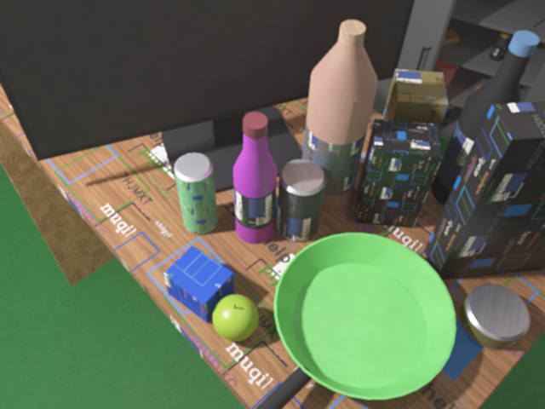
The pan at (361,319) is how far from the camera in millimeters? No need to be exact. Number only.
746
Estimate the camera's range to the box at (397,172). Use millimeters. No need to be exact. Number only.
746
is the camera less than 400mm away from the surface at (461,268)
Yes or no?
no
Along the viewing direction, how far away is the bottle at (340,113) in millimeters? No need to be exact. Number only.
694
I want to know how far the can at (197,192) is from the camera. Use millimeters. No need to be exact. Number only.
744
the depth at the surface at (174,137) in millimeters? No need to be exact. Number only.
939
